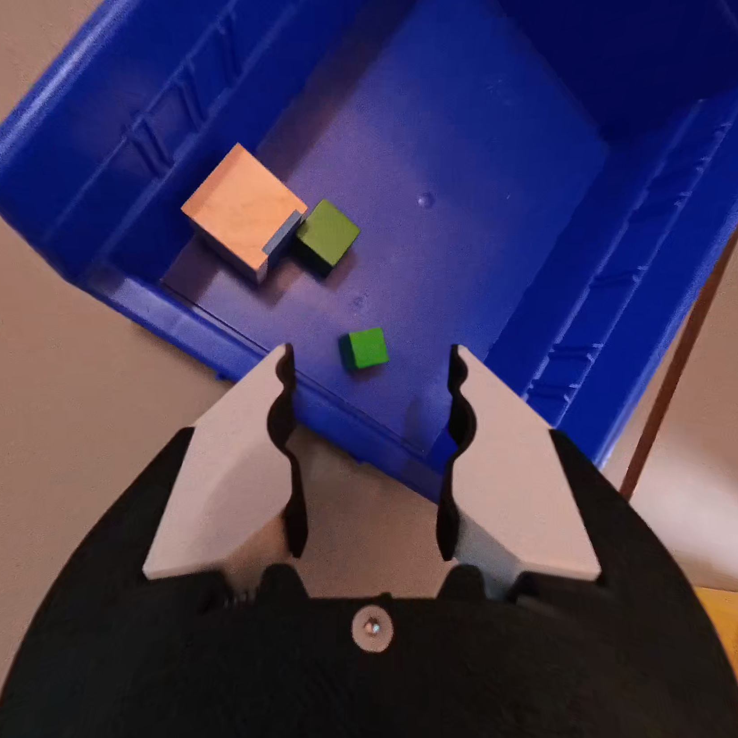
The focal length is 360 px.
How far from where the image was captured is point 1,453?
0.176 metres

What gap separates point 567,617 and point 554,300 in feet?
0.659

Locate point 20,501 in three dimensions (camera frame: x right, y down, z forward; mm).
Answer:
(-172, 66, 178)

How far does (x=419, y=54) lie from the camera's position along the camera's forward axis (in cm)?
22.1

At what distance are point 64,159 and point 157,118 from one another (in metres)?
0.036

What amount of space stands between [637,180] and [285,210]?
21.3cm

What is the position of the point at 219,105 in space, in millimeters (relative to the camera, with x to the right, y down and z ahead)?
(-60, -106, 148)

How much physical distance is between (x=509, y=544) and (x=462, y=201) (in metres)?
0.222

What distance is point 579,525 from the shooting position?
6.6cm

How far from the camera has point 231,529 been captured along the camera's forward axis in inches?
2.60

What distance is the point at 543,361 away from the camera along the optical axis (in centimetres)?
19.6

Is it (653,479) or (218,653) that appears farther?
(653,479)

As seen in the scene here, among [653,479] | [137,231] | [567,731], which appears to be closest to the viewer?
[567,731]

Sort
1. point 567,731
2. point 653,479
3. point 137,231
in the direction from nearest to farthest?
1. point 567,731
2. point 137,231
3. point 653,479

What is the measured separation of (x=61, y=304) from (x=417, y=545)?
0.245 meters

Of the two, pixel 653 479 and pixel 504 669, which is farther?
pixel 653 479

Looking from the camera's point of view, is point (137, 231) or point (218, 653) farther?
point (137, 231)

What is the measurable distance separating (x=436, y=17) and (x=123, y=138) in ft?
0.694

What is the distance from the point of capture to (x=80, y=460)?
185mm

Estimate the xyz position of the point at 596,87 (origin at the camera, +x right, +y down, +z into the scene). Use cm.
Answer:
(15.1, -18.5, 24.1)

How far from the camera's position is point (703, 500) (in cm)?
31.2

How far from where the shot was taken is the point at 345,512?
0.731 ft

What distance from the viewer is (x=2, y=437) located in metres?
0.176
